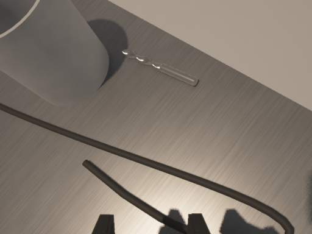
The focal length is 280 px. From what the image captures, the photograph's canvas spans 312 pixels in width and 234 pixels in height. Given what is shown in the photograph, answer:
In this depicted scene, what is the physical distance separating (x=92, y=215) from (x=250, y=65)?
0.196 meters

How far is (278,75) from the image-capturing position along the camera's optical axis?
0.801 feet

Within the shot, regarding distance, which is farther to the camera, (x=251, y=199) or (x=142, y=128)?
(x=142, y=128)

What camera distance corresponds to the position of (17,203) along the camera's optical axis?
267mm

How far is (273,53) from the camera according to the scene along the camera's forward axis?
0.830ft

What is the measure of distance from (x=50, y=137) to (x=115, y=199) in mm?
98

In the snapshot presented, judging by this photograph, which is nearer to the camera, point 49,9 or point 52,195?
point 49,9

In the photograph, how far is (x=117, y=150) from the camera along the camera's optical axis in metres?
0.252

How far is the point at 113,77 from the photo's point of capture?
0.957ft

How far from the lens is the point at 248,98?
24.3 centimetres

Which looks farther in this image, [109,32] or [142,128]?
[109,32]

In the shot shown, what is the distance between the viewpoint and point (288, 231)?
19.4cm

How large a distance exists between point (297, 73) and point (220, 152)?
96mm

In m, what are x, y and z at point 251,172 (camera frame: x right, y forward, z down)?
(0.076, 0.220, 0.044)

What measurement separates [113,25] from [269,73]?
0.179 m

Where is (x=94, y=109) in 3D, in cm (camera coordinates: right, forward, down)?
(-6.3, 28.3, -0.8)

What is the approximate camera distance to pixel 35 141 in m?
0.288
